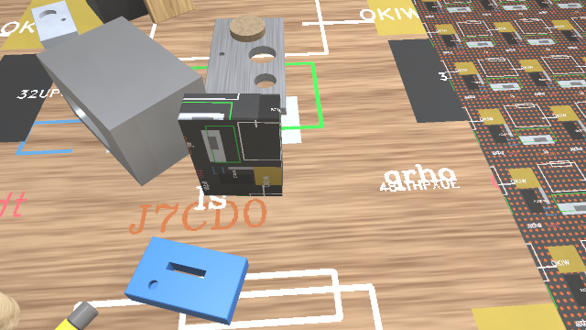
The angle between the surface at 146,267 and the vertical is 90°.
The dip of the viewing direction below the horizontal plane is 53°.
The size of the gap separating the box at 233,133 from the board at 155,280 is 4cm.
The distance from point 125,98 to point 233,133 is 8cm.
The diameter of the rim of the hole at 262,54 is 3cm.
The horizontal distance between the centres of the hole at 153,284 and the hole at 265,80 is 20cm.
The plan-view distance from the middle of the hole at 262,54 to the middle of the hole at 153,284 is 23cm.
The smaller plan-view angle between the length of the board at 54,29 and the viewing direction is 30°.
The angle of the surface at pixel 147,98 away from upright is 90°.
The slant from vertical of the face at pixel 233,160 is 0°.
